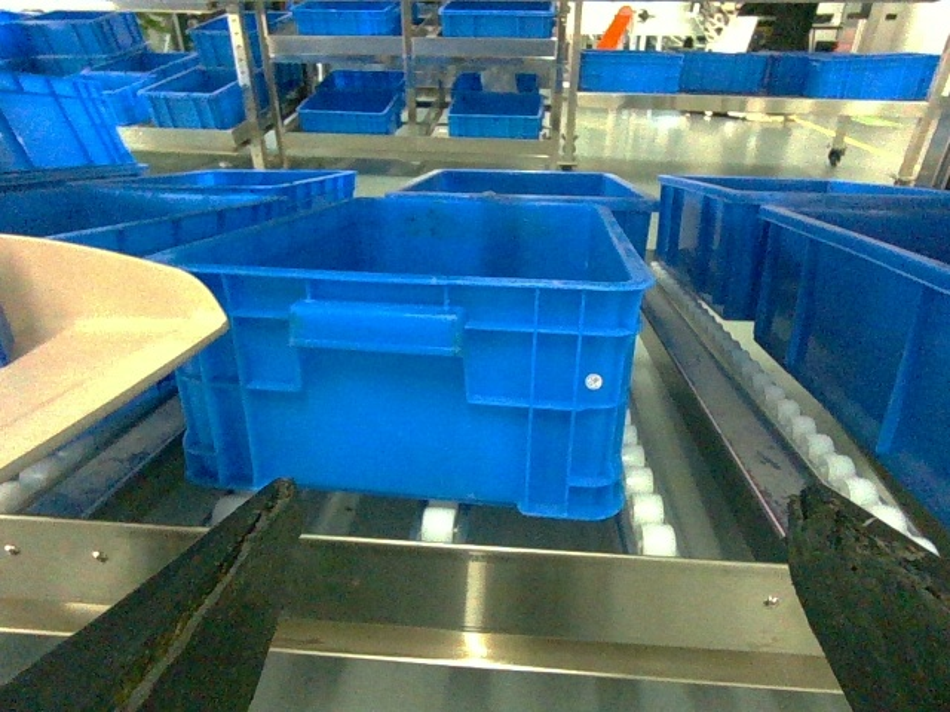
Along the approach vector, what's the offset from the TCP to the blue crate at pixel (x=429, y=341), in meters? 0.229 meters
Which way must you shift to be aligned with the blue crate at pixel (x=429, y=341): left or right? Left
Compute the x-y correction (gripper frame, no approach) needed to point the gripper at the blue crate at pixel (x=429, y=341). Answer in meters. Left: 0.044 meters and down: 0.089 meters
